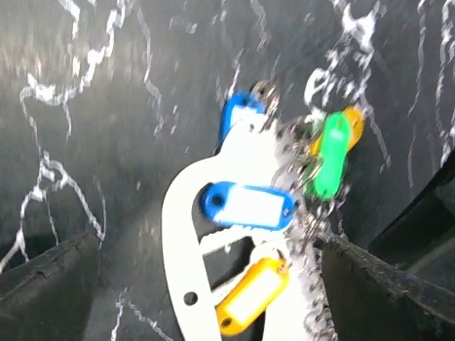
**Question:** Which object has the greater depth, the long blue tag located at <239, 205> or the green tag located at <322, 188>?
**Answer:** the green tag

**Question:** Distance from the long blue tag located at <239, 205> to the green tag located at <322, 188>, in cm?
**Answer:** 6 cm

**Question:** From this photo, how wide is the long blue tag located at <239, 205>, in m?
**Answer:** 0.02 m

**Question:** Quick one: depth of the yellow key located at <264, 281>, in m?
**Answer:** 0.21 m

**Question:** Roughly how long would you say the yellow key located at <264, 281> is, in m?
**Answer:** 0.05 m

